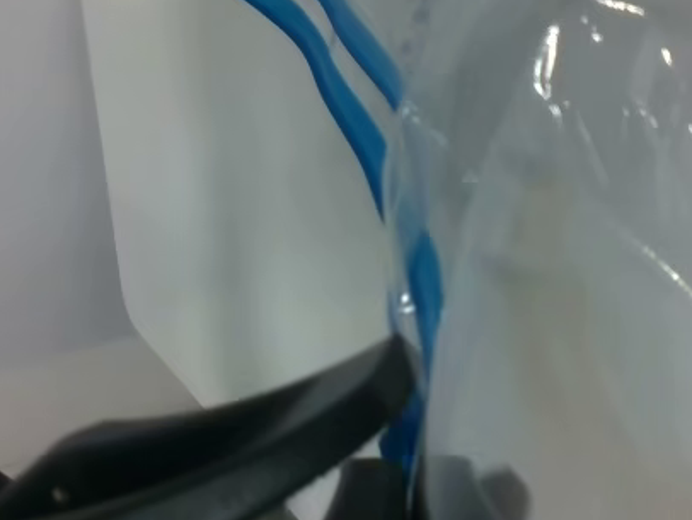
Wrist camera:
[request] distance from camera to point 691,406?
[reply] In this image, the depth of point 691,406 is roughly 0.297 m.
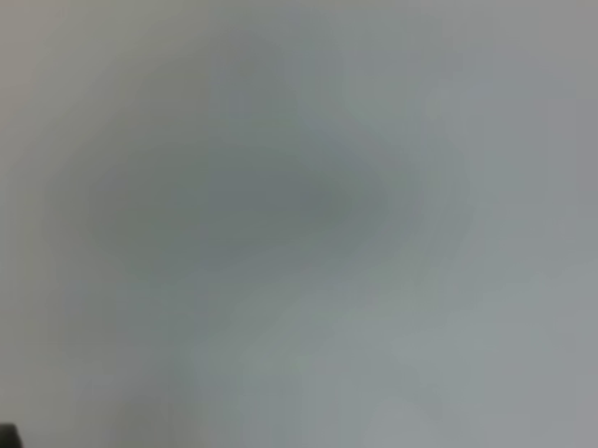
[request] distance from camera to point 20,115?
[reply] In this image, the depth of point 20,115 is roughly 0.415 m.
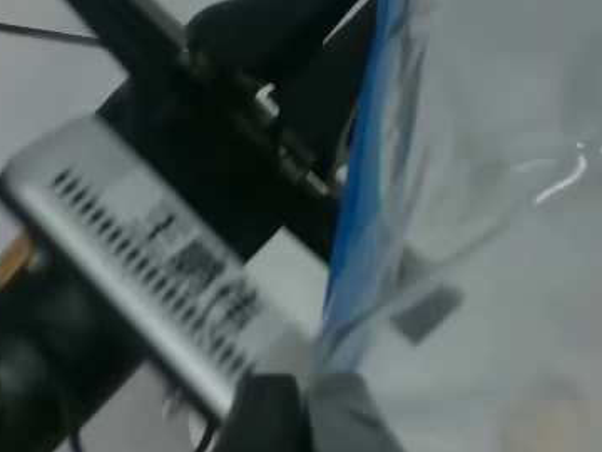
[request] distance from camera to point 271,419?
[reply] In this image, the depth of point 271,419 is roughly 0.104 m.
